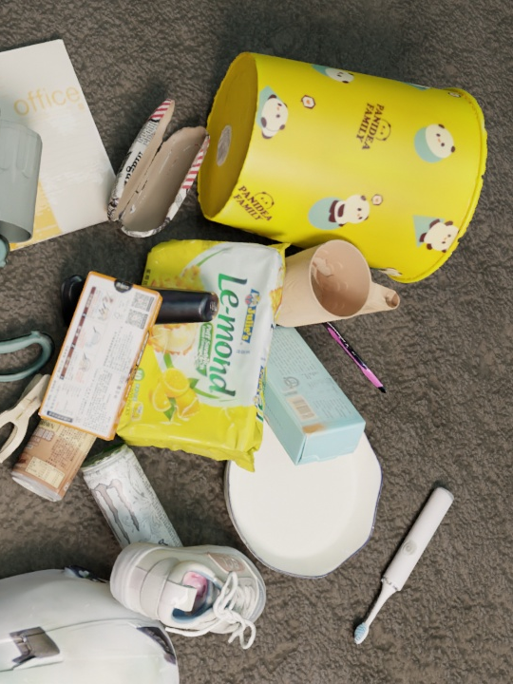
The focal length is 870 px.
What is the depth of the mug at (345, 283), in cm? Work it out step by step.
Opposite edges: (275, 322), (399, 297)
True span across the view: about 14.1 cm
Span in the image = sqrt((399 - 275)^2 + (322 - 297)^2) = 126 px
Depth = focal length * true span / span in the image = 870 * 14.1 / 126 = 97.4 cm
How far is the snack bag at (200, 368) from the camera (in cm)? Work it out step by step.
Opposite edges: (223, 241), (186, 452)
True span across the view: about 22.9 cm
Span in the image = sqrt((223 - 186)^2 + (452 - 241)^2) = 214 px
Depth = focal length * true span / span in the image = 870 * 22.9 / 214 = 93.1 cm
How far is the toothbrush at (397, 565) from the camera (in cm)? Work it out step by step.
Opposite edges: (446, 489), (356, 643)
True span across the view: about 21.8 cm
Span in the image = sqrt((446 - 356)^2 + (643 - 489)^2) = 178 px
Depth = focal length * true span / span in the image = 870 * 21.8 / 178 = 106.6 cm
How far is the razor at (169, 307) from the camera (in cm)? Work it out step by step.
Opposite edges: (60, 299), (218, 299)
True span across the view: about 16.4 cm
Span in the image = 218 - 60 = 158 px
Depth = focal length * true span / span in the image = 870 * 16.4 / 158 = 90.3 cm
